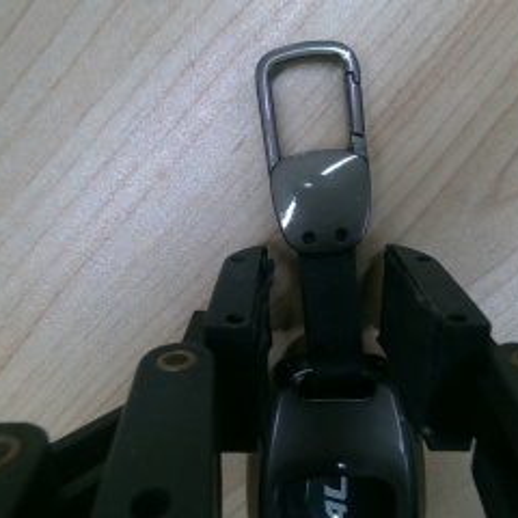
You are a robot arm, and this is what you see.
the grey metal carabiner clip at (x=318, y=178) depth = 3 inches
